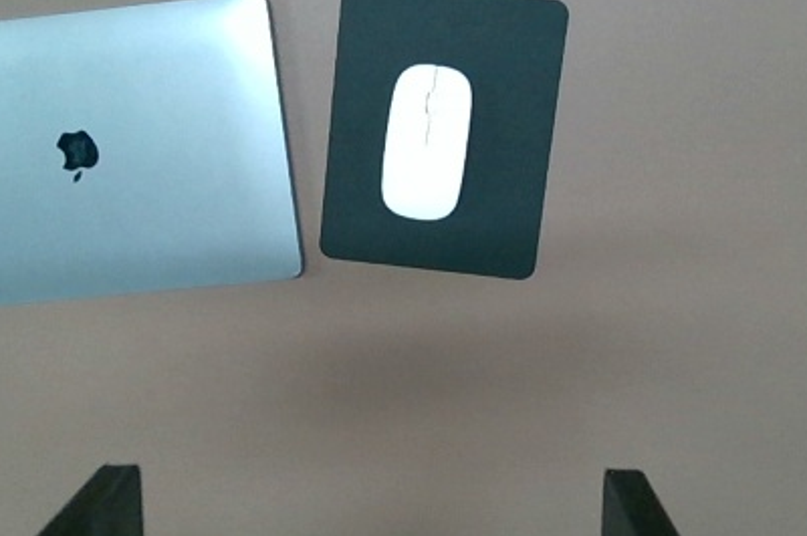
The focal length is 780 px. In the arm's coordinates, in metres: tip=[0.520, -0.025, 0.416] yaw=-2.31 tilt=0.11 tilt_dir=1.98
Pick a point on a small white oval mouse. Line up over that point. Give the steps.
Small white oval mouse: pixel (424, 158)
Where the gripper would land: (434, 172)
Gap right in the picture ≈ -0.008 m
Gap up in the picture ≈ 0.010 m
Picture right, in the arm's axes = (cos(yaw), sin(yaw)) = (cos(-2.31), sin(-2.31)) = (-0.674, -0.739)
Picture up, in the arm's axes = (-sin(yaw), cos(yaw)) = (0.739, -0.674)
Move = gap right × picture right + gap up × picture up = -0.008 × (-0.674, -0.739) + 0.010 × (0.739, -0.674) = (0.013, -0.001) m
Goal = tip + move = (0.520, -0.025) + (0.013, -0.001) = (0.533, -0.026) m
Length of the move = √(0.013² + (-0.001)²) = 0.013 m
Lined up to begin with (within 0.02 m)? 0.013 < 0.02, so yes
